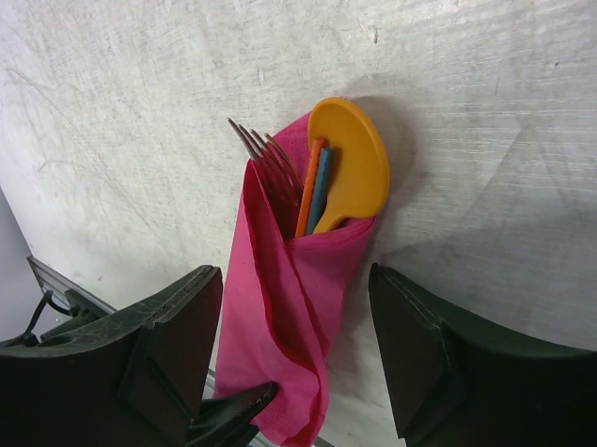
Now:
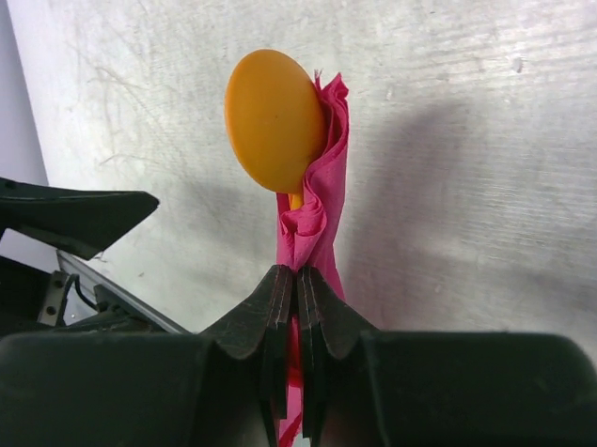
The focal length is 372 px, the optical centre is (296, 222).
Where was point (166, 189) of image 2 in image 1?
[97, 193]
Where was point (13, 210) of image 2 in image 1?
out of view
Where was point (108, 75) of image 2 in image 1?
[18, 76]
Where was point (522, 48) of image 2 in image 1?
[373, 13]
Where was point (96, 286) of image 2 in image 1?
[67, 291]
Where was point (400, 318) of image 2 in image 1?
hidden
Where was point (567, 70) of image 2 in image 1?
[421, 37]
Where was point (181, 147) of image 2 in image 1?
[98, 150]
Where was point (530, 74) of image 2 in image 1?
[387, 44]
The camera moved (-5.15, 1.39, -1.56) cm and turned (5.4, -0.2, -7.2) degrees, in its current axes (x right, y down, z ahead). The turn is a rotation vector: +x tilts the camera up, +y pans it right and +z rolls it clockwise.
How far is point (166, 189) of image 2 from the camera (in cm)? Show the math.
Same point in image 1: (97, 193)
Lens distortion: small
Corrected for the turn = (97, 193) rotated by (-5.4, 0.2, 7.2) degrees = (103, 204)
Shift in x = 103 - 166 = -63 px
Pixels from centre = 103 - 296 = -193 px
Depth = (focal length * move right - pixels from centre * move ahead) / shift = (372 * (-5.15) - (-193) * (-1.56)) / (-63) = (-1915.8 - 301.08) / (-63) = -2216.88 / (-63) = 35.2 cm
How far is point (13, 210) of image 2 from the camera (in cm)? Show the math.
Same point in image 1: out of view, so can't triangulate
Estimated depth ≈ 21.2 cm
